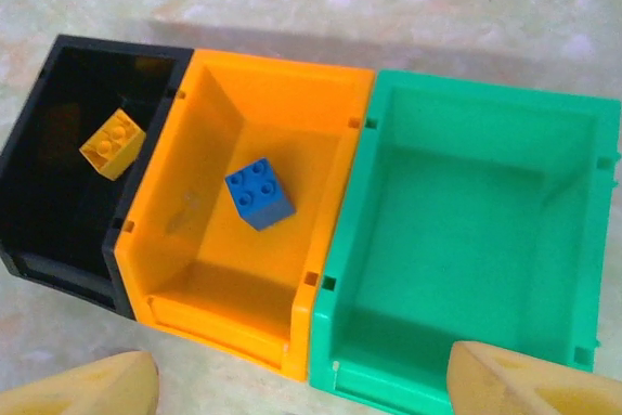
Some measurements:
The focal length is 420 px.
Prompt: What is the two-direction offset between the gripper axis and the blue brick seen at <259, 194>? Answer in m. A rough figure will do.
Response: left 0.02 metres, down 0.04 metres

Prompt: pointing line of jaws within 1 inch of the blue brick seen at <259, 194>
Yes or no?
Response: no

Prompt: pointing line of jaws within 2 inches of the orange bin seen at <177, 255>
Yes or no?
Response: no

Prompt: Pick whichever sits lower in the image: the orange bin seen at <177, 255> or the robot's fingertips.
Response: the robot's fingertips

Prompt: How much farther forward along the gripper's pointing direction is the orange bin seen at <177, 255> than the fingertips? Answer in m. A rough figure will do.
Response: approximately 0.18 metres

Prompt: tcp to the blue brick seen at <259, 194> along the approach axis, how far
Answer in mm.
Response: approximately 183 millimetres

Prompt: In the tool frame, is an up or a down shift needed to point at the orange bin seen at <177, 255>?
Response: down

